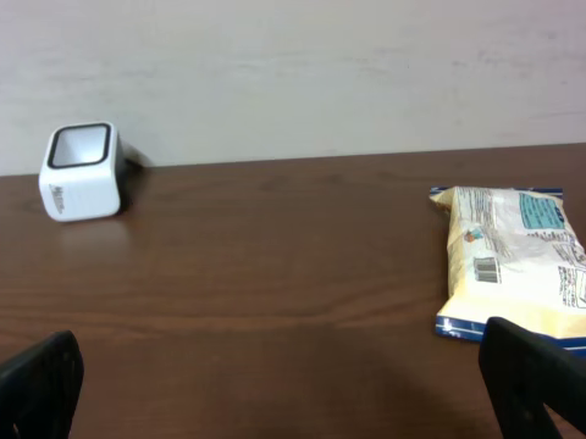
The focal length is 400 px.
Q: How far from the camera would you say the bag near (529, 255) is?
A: 0.332 m
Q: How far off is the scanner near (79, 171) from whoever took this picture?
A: 0.458 m
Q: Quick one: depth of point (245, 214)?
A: 0.486 m
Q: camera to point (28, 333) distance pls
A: 0.322 m
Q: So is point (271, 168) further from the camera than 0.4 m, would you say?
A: yes
